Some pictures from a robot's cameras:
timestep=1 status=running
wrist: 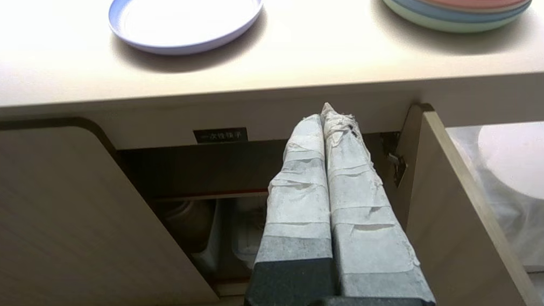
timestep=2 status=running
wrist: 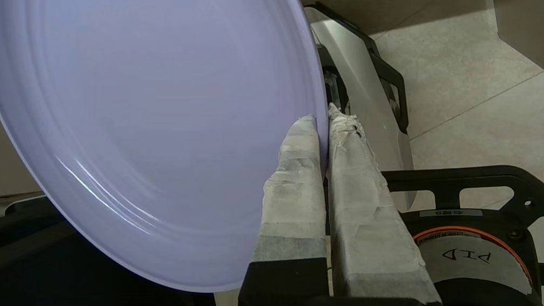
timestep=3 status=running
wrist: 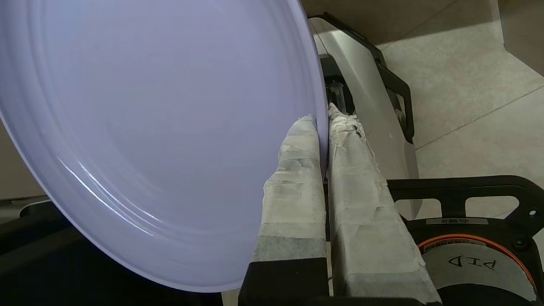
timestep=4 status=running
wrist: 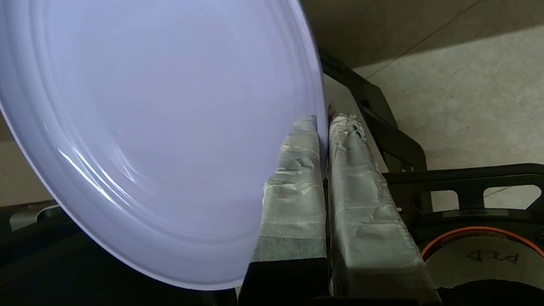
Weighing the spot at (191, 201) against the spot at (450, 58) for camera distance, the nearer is the spot at (191, 201).
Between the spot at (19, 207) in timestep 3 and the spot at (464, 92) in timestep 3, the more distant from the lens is the spot at (464, 92) in timestep 3.
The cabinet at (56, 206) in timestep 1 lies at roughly 22.3 inches from the camera.
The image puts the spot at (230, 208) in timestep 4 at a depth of 7.6 inches.
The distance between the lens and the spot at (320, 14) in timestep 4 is 24.9 inches.
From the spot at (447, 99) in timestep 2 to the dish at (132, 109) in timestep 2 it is 40.6 inches.
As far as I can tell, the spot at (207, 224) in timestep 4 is 7.9 inches from the camera.
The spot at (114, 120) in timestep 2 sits 7.8 inches from the camera.
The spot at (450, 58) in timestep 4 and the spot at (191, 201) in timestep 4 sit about 21.9 inches from each other.
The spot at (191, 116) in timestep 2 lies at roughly 7.0 inches from the camera.
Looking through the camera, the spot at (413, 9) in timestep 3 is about 37.3 inches away.
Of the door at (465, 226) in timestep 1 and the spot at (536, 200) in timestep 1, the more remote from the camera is the spot at (536, 200) in timestep 1.
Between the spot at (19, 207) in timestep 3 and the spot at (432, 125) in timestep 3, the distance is 40.5 inches.
